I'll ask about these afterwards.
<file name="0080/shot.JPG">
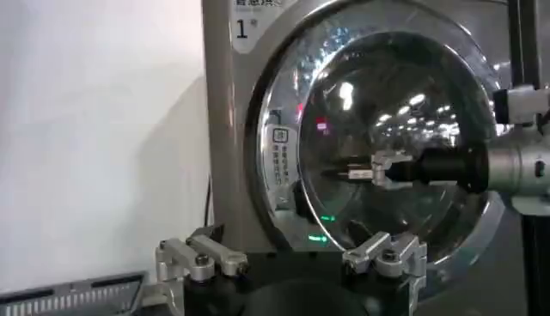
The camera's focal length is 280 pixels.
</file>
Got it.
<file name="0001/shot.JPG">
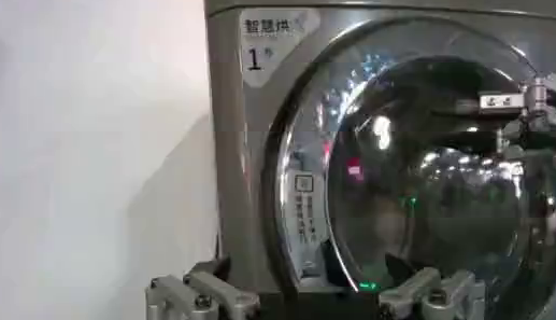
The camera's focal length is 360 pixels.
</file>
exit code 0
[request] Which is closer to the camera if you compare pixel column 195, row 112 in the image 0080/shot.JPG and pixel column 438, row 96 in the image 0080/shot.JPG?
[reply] Pixel column 438, row 96 in the image 0080/shot.JPG is closer.
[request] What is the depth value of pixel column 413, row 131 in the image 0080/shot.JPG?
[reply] Somewhere near 55.5cm.
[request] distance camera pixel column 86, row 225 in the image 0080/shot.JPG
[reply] 102.9cm, roughly.
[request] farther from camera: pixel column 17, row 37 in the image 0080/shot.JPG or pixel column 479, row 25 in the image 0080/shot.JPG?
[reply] Pixel column 17, row 37 in the image 0080/shot.JPG is deeper.
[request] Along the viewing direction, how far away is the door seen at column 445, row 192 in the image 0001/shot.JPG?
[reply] It's 56.7cm away.
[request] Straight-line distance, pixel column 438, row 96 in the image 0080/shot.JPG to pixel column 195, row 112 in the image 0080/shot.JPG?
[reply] My estimate is 87.2cm.
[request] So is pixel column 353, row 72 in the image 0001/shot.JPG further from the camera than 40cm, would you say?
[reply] Yes
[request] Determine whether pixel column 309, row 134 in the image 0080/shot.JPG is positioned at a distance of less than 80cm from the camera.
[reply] Yes
